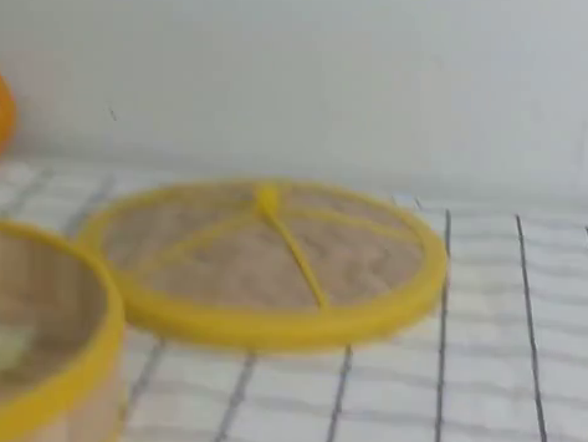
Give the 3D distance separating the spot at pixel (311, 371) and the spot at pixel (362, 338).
0.038 meters

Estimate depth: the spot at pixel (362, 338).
0.546 meters

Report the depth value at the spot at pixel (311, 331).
0.533 meters

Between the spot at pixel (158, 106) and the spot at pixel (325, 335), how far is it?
0.268 meters

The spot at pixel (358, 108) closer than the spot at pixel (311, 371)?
no

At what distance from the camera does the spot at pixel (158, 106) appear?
0.746 meters

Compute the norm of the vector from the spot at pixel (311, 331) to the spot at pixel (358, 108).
0.234 meters

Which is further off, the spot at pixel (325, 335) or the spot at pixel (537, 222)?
the spot at pixel (537, 222)

